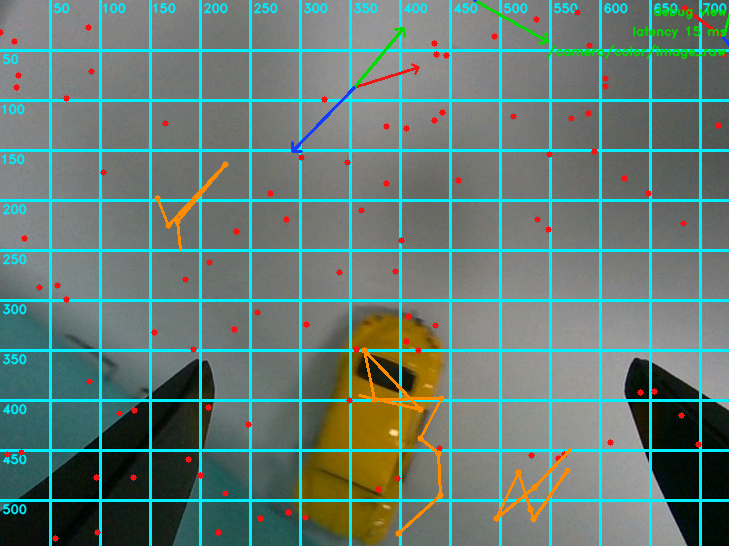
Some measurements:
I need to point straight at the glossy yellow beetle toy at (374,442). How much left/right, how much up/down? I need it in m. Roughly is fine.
0.01 meters to the left and 0.10 meters down
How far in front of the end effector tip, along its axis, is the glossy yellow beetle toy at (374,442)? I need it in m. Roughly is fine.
0.06 meters
